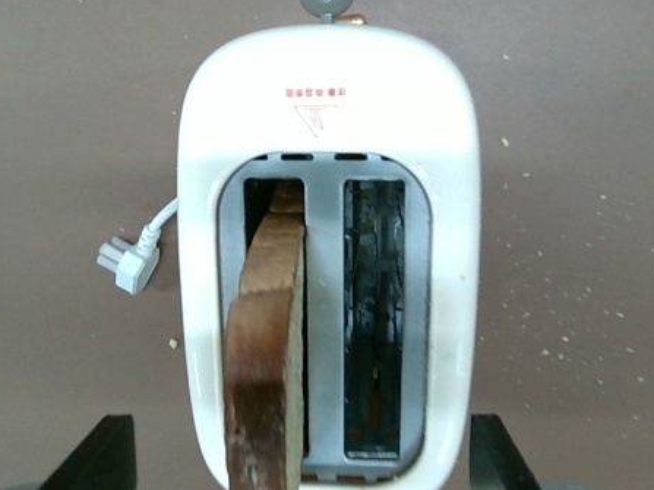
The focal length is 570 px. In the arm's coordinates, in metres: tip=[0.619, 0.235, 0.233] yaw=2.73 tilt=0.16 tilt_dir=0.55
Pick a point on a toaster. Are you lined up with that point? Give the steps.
Toaster: at (328, 119)
Where the gripper would land: (334, 313)
Error right in the image ≈ 0.001 m
Error up in the image ≈ 0.083 m
Image right, in the arm's axes = (cos(yaw), sin(yaw)) = (cos(2.73), sin(2.73)) = (-0.916, 0.400)
Image up, in the arm's axes = (-sin(yaw), cos(yaw)) = (-0.400, -0.916)
Move = error right × image right + error up × image up = 0.001 × (-0.916, 0.400) + 0.083 × (-0.400, -0.916) = (-0.034, -0.076) m
New position = tip + move = (0.619, 0.235) + (-0.034, -0.076) = (0.585, 0.159) m
Distance to move = √((-0.034)² + (-0.076)²) = 0.083 m
Lined up (within 0.02 m)? 0.083 ≥ 0.02, so no
